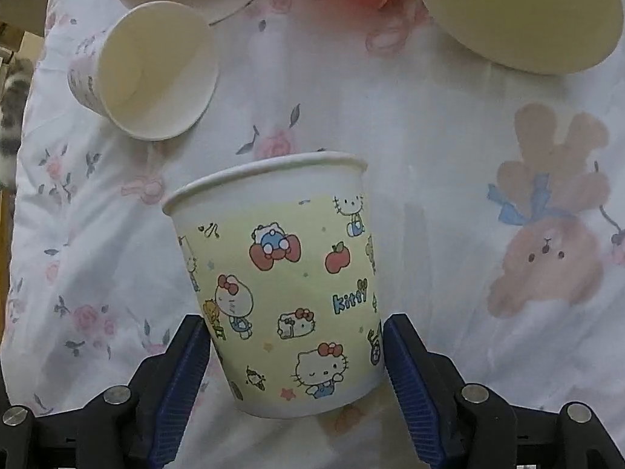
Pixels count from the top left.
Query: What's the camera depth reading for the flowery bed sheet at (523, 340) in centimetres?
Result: It's 10.2cm away.
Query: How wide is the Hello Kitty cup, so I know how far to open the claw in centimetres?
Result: Best guess: 5.3cm.
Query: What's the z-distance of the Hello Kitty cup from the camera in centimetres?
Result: Somewhere near 9.4cm.
